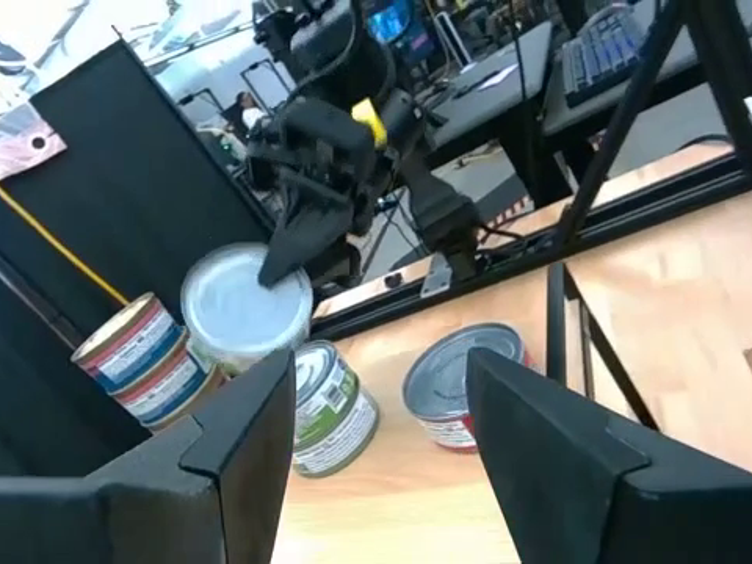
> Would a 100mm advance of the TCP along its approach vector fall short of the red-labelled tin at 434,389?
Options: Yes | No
Yes
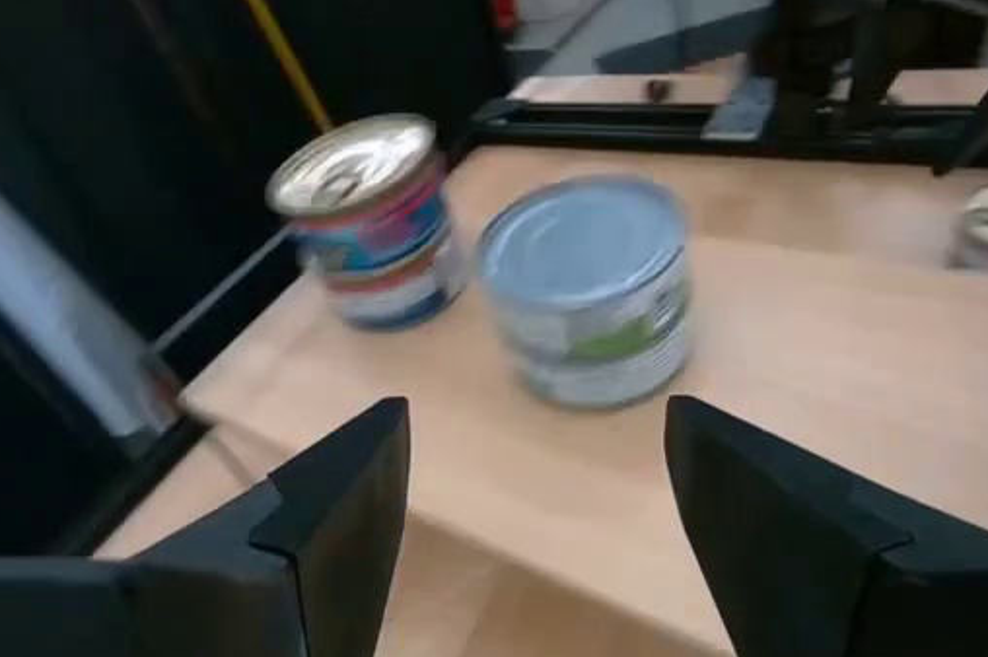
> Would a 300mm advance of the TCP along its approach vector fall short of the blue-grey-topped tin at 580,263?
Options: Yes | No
No
